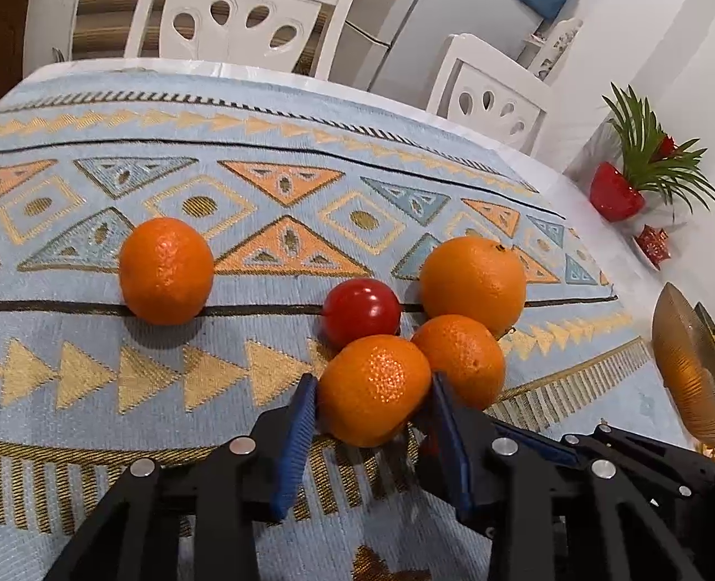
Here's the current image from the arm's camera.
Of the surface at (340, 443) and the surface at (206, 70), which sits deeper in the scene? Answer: the surface at (206, 70)
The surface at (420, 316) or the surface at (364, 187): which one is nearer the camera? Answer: the surface at (420, 316)
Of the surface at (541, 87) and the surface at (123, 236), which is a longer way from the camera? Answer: the surface at (541, 87)
